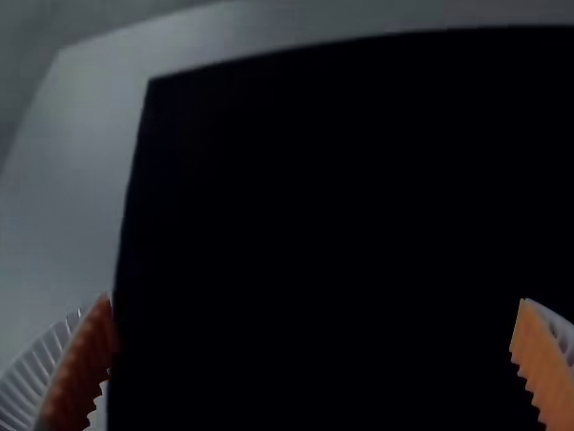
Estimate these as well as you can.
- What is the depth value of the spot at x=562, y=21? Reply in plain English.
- Along the camera's viewing axis, the spot at x=562, y=21 is 739 mm out.
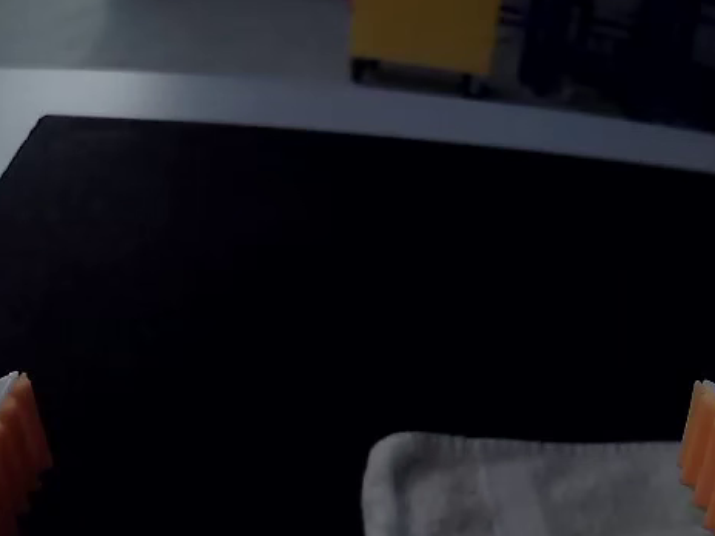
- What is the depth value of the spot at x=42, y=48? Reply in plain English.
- Along the camera's viewing axis, the spot at x=42, y=48 is 4174 mm out.
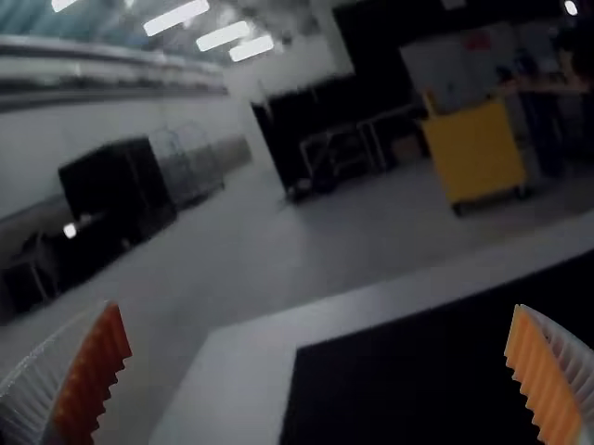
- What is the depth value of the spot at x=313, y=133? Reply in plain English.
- Along the camera's viewing axis, the spot at x=313, y=133 is 7455 mm out.
